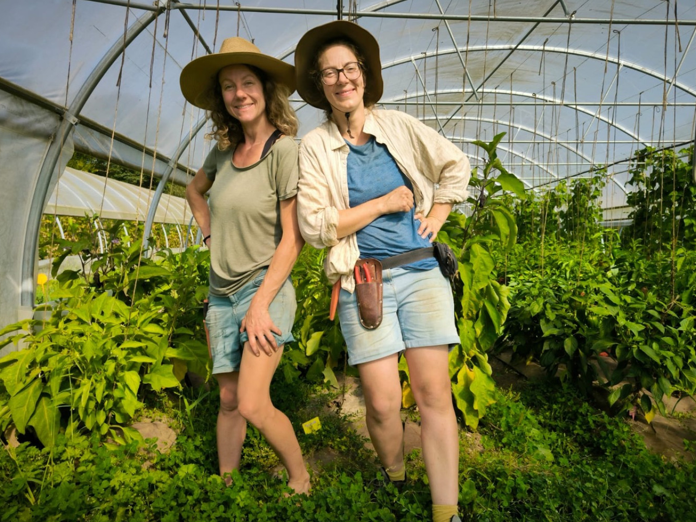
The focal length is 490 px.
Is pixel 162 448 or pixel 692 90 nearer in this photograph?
pixel 162 448

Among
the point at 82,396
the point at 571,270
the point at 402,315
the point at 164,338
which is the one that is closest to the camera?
the point at 402,315

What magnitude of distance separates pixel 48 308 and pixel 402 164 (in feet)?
6.93

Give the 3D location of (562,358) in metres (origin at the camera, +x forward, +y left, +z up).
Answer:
(2.91, -1.29, -0.58)

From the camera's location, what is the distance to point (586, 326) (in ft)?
9.32

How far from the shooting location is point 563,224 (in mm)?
8525

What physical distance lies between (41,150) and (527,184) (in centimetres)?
1753

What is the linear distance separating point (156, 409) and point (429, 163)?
211 cm

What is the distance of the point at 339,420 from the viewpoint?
2.70m

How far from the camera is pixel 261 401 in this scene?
177 centimetres

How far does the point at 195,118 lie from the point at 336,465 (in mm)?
6936

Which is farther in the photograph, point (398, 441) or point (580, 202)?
point (580, 202)

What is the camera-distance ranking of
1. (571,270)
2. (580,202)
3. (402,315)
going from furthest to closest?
(580,202) > (571,270) > (402,315)

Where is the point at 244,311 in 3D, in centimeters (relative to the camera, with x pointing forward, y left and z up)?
(184, 39, -19)

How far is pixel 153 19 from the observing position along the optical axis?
4188mm

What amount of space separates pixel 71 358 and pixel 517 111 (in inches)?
491

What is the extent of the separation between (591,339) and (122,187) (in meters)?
10.00

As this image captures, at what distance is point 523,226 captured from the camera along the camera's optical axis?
8041 millimetres

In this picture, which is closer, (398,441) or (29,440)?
(398,441)

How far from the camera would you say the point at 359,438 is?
2540 mm

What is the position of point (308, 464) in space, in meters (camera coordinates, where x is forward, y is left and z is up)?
(2.31, 0.19, -0.97)

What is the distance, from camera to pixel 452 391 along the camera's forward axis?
8.55ft

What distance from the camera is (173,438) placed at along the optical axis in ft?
8.42
